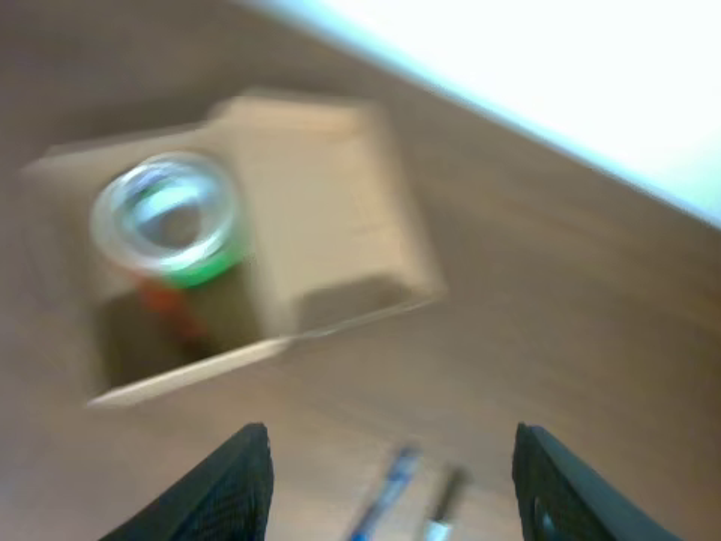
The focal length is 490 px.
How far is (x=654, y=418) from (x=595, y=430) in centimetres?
8.1

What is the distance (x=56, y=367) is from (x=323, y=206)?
0.288m

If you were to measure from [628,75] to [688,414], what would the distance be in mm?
393

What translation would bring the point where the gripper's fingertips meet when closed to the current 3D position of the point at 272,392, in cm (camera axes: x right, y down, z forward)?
(-8.9, 8.2, 37.7)

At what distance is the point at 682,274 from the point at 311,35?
1.826 feet

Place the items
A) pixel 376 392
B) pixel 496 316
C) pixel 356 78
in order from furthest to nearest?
pixel 356 78
pixel 496 316
pixel 376 392

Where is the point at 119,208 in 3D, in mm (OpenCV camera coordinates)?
(-208, -54, 436)

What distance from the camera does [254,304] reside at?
19.36 inches

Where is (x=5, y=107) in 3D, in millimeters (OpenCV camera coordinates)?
(-348, -160, 501)

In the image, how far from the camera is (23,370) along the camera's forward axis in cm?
44.0

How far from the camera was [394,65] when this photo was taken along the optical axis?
0.602 meters

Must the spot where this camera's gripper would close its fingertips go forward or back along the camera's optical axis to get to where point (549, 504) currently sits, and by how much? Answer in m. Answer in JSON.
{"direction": "back", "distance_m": 0.021}

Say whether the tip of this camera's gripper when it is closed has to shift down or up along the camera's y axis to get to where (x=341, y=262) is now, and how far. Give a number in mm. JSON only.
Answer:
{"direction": "up", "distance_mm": 43}

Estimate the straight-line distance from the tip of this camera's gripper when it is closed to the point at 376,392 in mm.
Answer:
404

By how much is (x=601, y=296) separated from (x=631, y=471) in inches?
7.77

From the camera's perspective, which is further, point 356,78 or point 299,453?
point 356,78

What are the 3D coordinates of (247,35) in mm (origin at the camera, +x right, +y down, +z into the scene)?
(-131, -274, 575)

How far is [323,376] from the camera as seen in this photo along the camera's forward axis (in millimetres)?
484

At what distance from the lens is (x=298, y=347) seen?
48.8 cm

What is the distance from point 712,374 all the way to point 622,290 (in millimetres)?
153

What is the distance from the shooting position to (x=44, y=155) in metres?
0.494

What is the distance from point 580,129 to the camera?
1.890 feet

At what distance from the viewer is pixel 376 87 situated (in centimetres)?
58.8

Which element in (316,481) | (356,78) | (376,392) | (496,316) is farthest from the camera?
(356,78)

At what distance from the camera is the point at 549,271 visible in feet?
1.851

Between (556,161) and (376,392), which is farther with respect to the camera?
(556,161)
